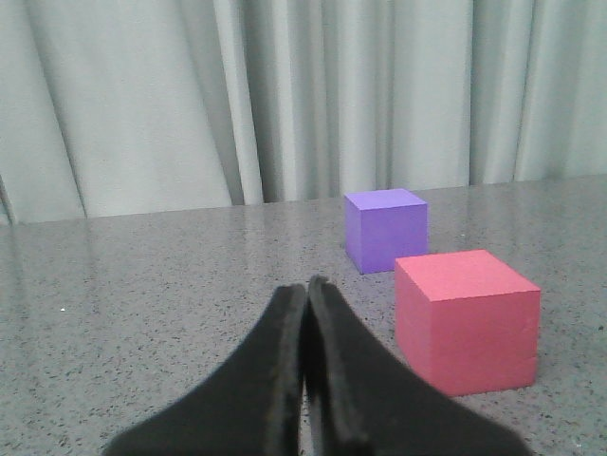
<question>Suppose a depth sensor read the purple cube at (386, 220) as exactly as far away as the pink-red cube at (467, 309), and the reading for the pink-red cube at (467, 309) was accurate. Was the reading for the purple cube at (386, 220) too low or too high?</question>
<answer>Too low</answer>
<question>Switching sharp focus from the purple cube at (386, 220) to the pink-red cube at (467, 309), should the focus distance move nearer or farther?</question>
<answer>Nearer</answer>
<question>Turning the picture 90 degrees clockwise into portrait, which half would hold the pink-red cube at (467, 309), the top or bottom?</question>
<answer>Bottom</answer>
